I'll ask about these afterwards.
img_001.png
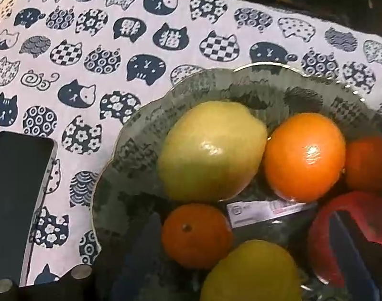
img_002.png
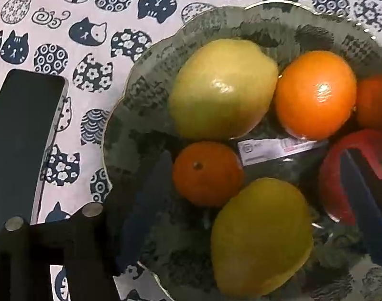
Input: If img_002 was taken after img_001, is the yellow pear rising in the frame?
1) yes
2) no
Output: 1
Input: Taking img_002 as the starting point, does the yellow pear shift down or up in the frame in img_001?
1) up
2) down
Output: 2
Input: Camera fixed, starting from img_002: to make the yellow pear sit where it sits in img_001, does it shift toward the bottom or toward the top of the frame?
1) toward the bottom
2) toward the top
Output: 1
